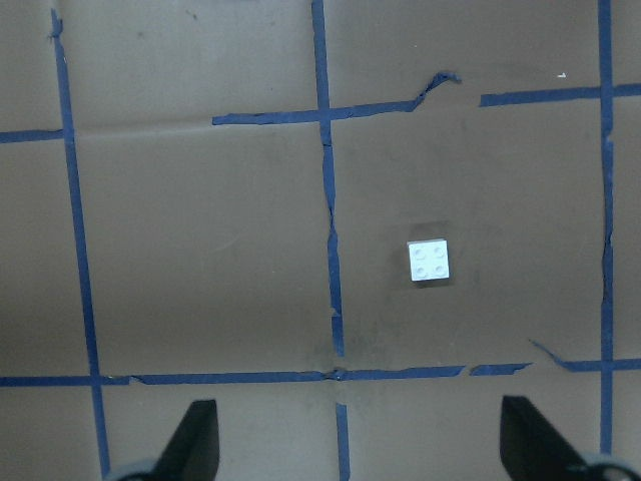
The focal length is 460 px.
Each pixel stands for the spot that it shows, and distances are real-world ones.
| the spot at pixel (85, 63)–the spot at pixel (451, 156) distance | 0.34 m |
| camera-to-spot at pixel (101, 253) distance | 0.44 m |
| the spot at pixel (85, 63) camera range | 0.42 m |
